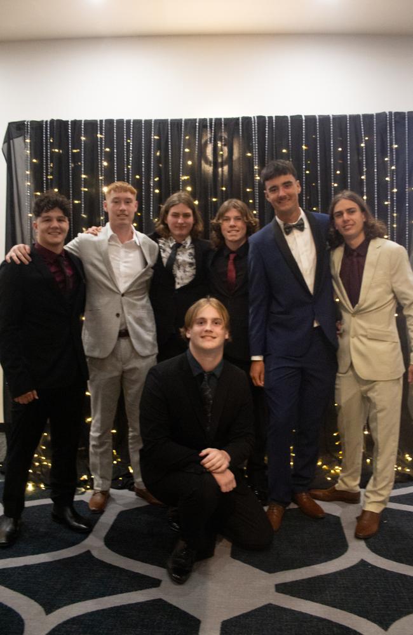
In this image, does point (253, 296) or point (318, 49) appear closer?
point (253, 296)

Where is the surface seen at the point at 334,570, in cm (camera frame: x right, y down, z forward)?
(54, 107, 203)

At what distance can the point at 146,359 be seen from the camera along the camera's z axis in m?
2.65

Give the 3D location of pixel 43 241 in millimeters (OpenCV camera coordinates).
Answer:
(-798, -372, 2357)

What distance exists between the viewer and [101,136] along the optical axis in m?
3.47

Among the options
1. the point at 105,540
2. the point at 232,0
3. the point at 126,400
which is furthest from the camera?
the point at 232,0

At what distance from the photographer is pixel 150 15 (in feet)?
11.2

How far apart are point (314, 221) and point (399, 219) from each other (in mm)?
1175

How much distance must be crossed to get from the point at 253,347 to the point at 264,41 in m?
2.56

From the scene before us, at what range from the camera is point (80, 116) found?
376 centimetres

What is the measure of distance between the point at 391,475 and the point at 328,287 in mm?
1001

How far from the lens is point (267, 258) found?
252cm

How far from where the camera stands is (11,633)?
1656 millimetres

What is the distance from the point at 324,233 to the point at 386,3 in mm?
1918

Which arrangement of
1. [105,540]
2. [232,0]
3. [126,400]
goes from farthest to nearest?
[232,0] > [126,400] > [105,540]

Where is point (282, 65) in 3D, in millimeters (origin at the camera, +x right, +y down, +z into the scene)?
(584, -1942, 3705)

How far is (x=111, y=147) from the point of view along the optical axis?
11.3 feet

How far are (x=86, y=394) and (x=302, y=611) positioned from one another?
2.19 m

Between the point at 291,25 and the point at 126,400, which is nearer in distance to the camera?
the point at 126,400

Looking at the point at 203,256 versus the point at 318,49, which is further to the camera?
the point at 318,49

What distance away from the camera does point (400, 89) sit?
3.69 m

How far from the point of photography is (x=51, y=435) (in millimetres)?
2445

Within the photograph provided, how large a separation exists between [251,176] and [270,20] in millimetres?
1171
